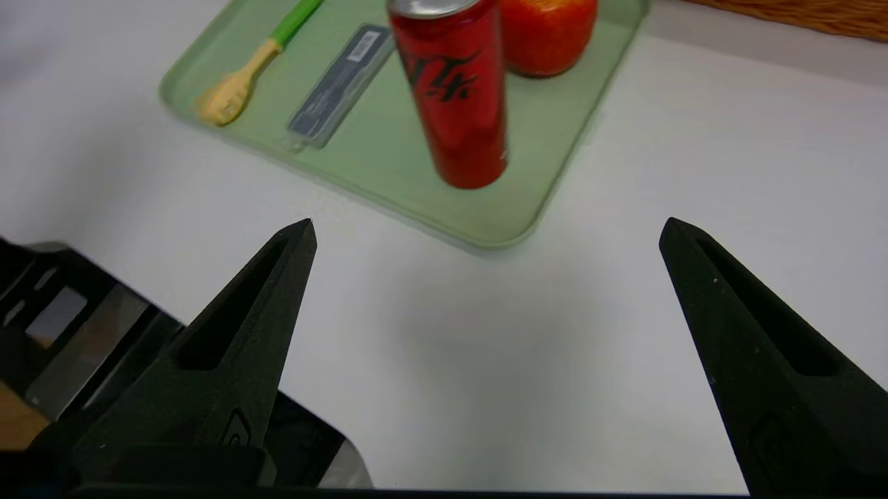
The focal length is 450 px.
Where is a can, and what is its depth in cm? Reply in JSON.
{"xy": [445, 30], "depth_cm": 19.6}
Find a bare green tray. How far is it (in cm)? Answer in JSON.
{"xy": [374, 160], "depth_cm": 34.8}
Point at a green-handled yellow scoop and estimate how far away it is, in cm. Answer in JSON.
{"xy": [223, 101], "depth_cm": 38.7}
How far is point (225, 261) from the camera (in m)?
0.340
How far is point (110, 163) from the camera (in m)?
0.402
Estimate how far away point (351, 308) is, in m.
0.307
